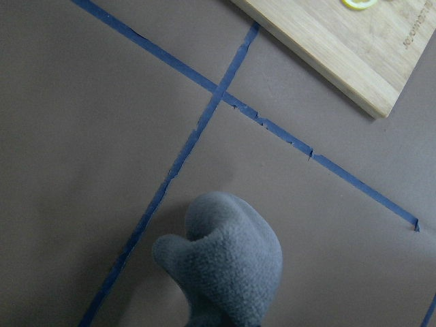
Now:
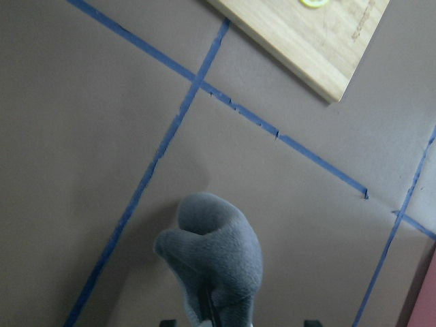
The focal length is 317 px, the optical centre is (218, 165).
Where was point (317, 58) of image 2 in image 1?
[360, 67]
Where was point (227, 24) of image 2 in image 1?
[256, 29]
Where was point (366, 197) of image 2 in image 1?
[416, 229]
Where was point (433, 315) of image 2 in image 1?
out of view
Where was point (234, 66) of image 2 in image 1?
[263, 76]
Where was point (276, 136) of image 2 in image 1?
[309, 156]
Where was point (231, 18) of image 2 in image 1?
[261, 21]
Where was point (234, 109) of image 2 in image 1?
[261, 124]
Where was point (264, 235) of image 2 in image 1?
[292, 270]
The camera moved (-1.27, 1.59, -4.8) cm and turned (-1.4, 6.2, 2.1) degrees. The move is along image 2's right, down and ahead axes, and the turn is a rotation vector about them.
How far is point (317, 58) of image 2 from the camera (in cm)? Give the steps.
In image 1: (360, 67)
Lens distortion: small
Without the rotation = (360, 67) rotated by (1.4, -6.2, -2.1) degrees = (318, 58)
Parallax in x = 318 - 317 = 1 px, too small to triangulate
Depth ≈ 42.5 cm
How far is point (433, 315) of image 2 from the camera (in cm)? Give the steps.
In image 1: out of view, so can't triangulate
Depth ≈ 50.1 cm
